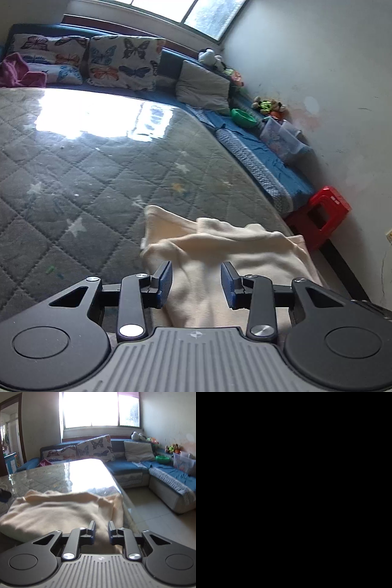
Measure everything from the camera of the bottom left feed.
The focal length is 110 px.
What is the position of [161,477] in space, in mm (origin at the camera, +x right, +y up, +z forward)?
(821, 174, 1278)

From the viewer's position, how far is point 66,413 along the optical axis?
87.53 inches

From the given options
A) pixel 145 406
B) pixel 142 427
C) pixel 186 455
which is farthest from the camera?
pixel 142 427

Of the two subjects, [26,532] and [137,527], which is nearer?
[26,532]

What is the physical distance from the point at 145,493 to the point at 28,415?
254.1 centimetres

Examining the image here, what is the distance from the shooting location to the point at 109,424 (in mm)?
2541

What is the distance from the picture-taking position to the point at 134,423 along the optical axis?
2.60 meters

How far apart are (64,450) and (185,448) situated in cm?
211.8

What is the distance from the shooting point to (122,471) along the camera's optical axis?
58.50 inches

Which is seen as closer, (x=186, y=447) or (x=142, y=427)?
(x=186, y=447)

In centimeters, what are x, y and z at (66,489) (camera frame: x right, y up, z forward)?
(-9.8, 0.3, 34.0)

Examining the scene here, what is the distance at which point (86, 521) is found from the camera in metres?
0.17

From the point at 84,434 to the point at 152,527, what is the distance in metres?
2.41

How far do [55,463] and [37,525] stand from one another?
5.219 ft

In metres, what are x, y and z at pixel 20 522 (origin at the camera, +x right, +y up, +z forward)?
(-0.157, -0.062, 0.179)

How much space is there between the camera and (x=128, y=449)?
1960 millimetres

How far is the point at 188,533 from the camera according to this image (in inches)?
32.70

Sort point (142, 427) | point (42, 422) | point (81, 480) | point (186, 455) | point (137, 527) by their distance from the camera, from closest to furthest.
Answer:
1. point (137, 527)
2. point (81, 480)
3. point (186, 455)
4. point (42, 422)
5. point (142, 427)

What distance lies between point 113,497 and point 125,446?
6.449 ft

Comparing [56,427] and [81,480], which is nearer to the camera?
[81,480]

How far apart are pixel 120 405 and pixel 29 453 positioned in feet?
8.21

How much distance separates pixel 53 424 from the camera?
172.1cm

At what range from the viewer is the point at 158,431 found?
79.38 inches
